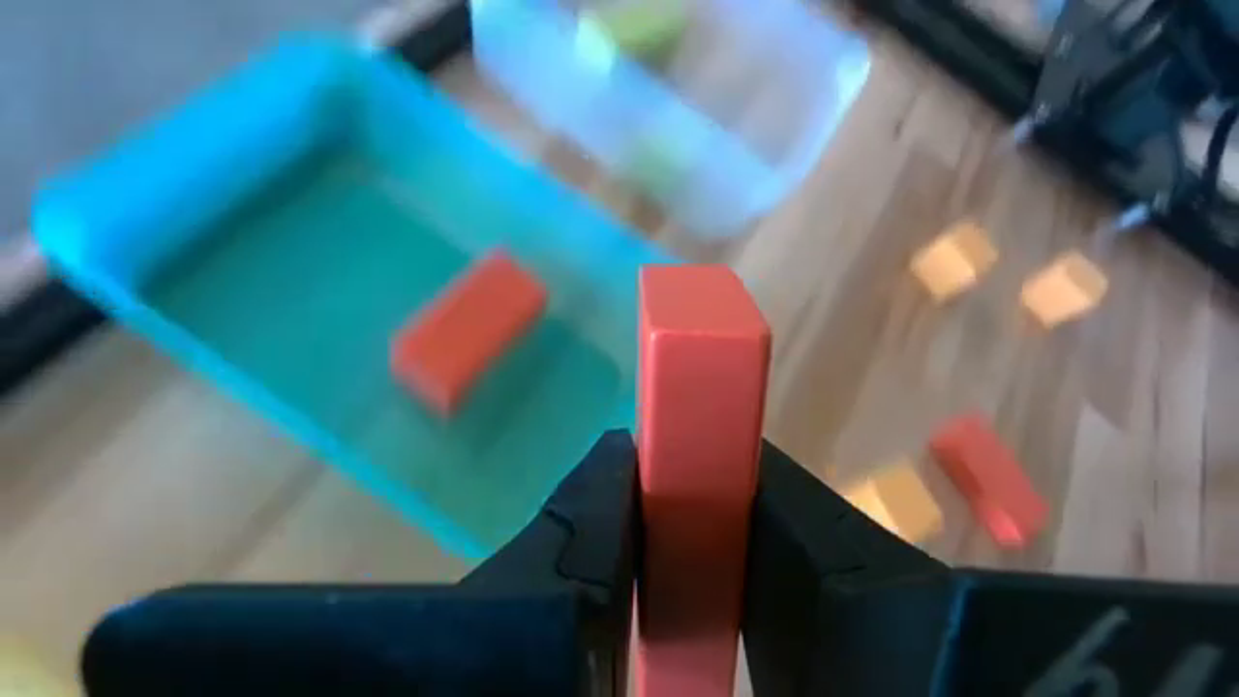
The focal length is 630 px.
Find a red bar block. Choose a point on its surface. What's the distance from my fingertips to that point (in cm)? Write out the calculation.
Where the fingertips would meet: pixel (681, 464), depth: about 11.0 cm
Red bar block: pixel (699, 388), depth: about 7.5 cm
Ahead = object depth - fingertip depth = 7.5 - 11.0 = -3.5 cm
Right of the fingertips: about -0.1 cm
Down from the fingertips: about -1.5 cm
Total distance = sqrt(ahead^2 + right^2 + down^2) = sqrt((-3.5)^2 + (-0.1)^2 + (-1.5)^2) = 3.8 cm
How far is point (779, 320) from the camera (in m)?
0.330
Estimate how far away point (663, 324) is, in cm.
7.6
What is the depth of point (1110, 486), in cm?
35.5
